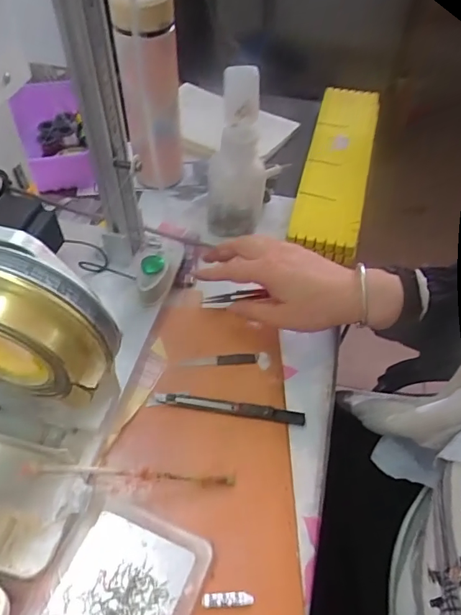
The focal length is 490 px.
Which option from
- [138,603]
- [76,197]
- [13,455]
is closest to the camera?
[138,603]

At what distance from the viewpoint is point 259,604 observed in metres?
0.352

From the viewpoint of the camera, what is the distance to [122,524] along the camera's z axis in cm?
38.4

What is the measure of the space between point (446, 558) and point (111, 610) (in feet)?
0.758

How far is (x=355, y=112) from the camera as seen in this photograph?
71.3 centimetres

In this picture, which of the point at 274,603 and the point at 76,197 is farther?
the point at 76,197

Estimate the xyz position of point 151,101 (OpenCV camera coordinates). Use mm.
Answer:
(-96, -250, 592)

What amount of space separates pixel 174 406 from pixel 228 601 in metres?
0.163

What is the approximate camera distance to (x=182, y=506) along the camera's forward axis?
0.392 meters

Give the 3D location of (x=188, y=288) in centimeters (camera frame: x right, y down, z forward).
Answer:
(-4.7, -2.1, 54.0)

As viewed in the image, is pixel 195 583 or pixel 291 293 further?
pixel 291 293

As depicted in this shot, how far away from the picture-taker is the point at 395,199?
1.532m

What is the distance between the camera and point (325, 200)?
1.956 ft

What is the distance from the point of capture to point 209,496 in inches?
15.65

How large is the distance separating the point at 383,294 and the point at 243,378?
152 millimetres

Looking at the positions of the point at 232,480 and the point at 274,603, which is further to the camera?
the point at 232,480

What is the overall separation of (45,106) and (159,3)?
242 millimetres

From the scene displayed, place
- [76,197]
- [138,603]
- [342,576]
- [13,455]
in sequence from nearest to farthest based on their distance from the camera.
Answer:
[138,603], [13,455], [342,576], [76,197]

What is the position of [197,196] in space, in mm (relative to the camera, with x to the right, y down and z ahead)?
(-43, -145, 635)

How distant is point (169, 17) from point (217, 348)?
13.71 inches

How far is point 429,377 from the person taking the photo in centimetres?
61.1

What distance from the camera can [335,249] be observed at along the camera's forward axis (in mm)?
557

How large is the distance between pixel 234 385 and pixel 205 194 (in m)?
0.276
